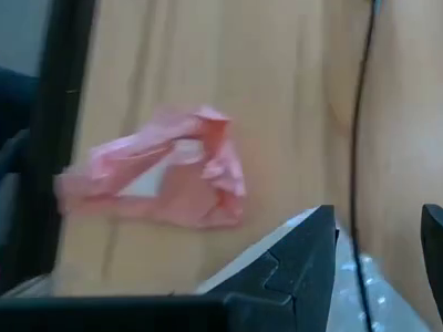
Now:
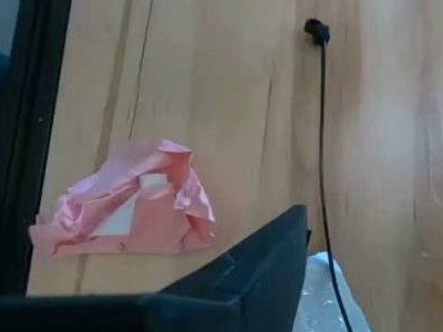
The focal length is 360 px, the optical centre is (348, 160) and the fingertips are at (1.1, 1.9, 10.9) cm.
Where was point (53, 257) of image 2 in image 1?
[80, 211]
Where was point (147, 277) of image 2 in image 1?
[176, 246]
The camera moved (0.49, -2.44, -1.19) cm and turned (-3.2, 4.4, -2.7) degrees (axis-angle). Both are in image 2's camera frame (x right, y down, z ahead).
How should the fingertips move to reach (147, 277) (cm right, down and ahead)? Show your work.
In image 1: (176, 246)
Lens distortion: small
Corrected for the turn = (176, 246) rotated by (3.2, -4.4, 2.7) degrees = (139, 219)
Disparity in y = 219 - 277 = -58 px
Pixels from centre = 219 - 160 = 59 px
Depth = (focal length · move down - pixels from centre · move ahead) / disparity = (360 · (-2.44) - 59 · (-1.19)) / (-58) = (-878.4 - (-70.21)) / (-58) = -808.19 / (-58) = 13.9 cm
Right of the camera = (x - centre x) · depth / focal length = (147 - 348) · 13.9 / 360 = -7.8 cm
Down from the camera = (y - centre y) · depth / focal length = (277 - 160) · 13.9 / 360 = 4.5 cm
Offset = (right, down, depth) - fingertips = (-7.8, 4.5, 13.9) - (1.1, 1.9, 10.9) = (-8.9, 2.6, 3.0) cm
Between the fingers? no
